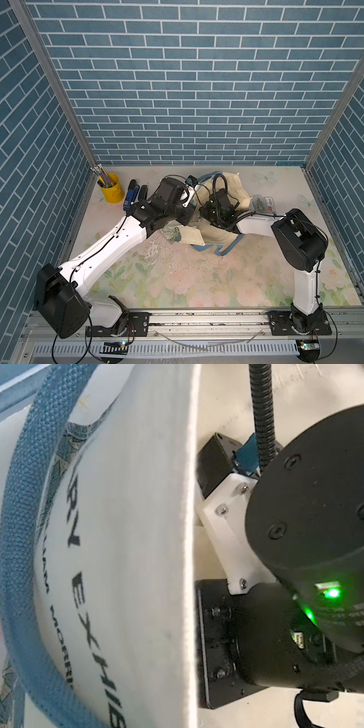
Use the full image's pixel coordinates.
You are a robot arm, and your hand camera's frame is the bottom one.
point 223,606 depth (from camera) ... 7.7 inches
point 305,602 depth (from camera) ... 4.5 inches
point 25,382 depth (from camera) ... 20.0 inches
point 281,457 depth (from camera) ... 5.4 inches
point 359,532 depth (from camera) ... 3.9 inches
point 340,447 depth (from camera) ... 4.8 inches
